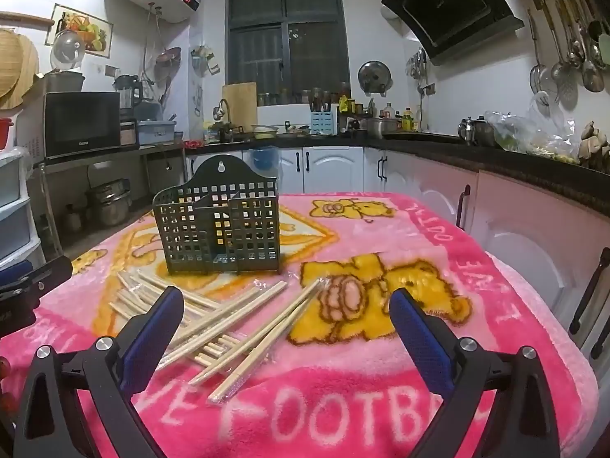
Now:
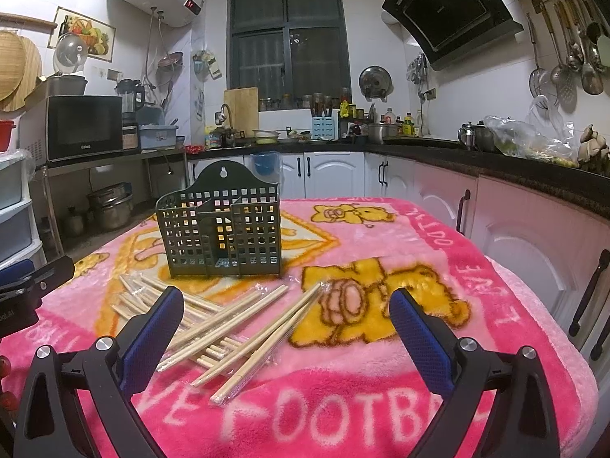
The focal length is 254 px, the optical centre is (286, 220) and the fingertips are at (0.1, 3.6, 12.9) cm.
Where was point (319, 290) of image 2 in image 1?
[318, 286]
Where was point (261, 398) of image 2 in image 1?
[259, 397]
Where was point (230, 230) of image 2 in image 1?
[228, 225]
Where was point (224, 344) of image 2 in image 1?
[222, 341]
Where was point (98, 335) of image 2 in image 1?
[96, 333]
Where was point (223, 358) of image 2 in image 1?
[221, 356]
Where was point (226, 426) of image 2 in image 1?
[224, 426]
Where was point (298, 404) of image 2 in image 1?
[297, 403]
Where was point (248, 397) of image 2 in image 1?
[246, 396]
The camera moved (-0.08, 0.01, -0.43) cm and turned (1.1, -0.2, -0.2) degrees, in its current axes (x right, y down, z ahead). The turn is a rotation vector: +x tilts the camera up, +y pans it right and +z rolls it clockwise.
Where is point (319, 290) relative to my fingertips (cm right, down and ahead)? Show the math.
Match in image 1: (318, 286)
Lens distortion: small
Without the rotation = (318, 286) rotated by (-1.1, 0.2, 0.2) degrees = (319, 291)
Shift in y = 291 - 290 = 1 px, too small to triangulate
Estimated depth ≈ 31.0 cm
Right of the camera ≈ 4.1 cm
Down from the camera ≈ 8.8 cm
From the fingertips = (right, down, depth) - fingertips = (4.1, 8.8, 31.0) - (0.1, 3.6, 12.9) = (4.0, 5.2, 18.1) cm
Between the fingers? no
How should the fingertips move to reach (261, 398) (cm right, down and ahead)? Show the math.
Match in image 1: (259, 397)
Lens distortion: too large to triangulate
Estimated depth ≈ 14.9 cm
Right of the camera ≈ -1.8 cm
Down from the camera ≈ 12.8 cm
From the fingertips = (right, down, depth) - fingertips = (-1.8, 12.8, 14.9) - (0.1, 3.6, 12.9) = (-1.9, 9.2, 2.0) cm
Between the fingers? no
